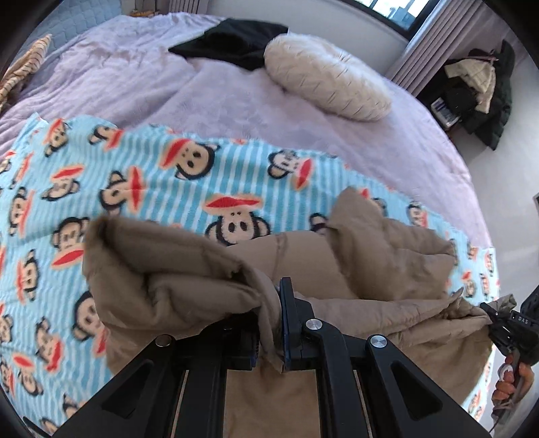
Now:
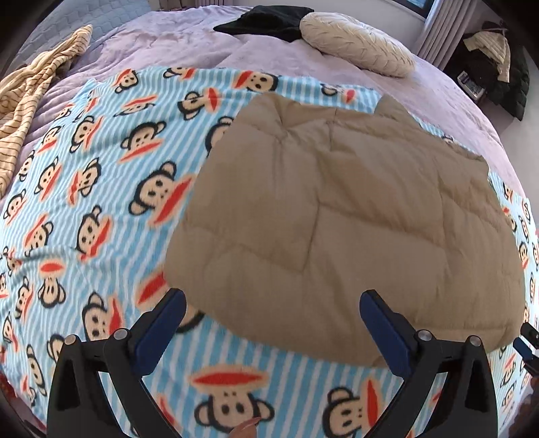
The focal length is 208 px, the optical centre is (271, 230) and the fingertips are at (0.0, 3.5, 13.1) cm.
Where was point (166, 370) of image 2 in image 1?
out of view
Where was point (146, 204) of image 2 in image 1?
[86, 331]
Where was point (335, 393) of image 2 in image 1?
out of view
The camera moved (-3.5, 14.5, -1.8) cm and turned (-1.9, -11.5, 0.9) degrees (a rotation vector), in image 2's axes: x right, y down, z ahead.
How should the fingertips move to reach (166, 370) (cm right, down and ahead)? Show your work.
Match in image 1: out of view, so can't triangulate
Depth by eye ≈ 14.9 cm
Right of the camera ≈ -10.2 cm
Down from the camera ≈ 13.6 cm
From the fingertips = (right, down, depth) - fingertips = (-10.2, 13.6, 14.9) - (0.0, 3.5, 13.1) = (-10.2, 10.1, 1.8) cm
Between the fingers? no
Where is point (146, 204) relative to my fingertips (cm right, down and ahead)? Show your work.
Match in image 1: (86, 331)
Lens distortion: too large to triangulate
Depth by eye ≈ 20.8 cm
Right of the camera ≈ -14.4 cm
Down from the camera ≈ -3.0 cm
From the fingertips = (right, down, depth) - fingertips = (-14.4, -3.0, 20.8) - (0.0, 3.5, 13.1) = (-14.4, -6.5, 7.7) cm
Between the fingers? no
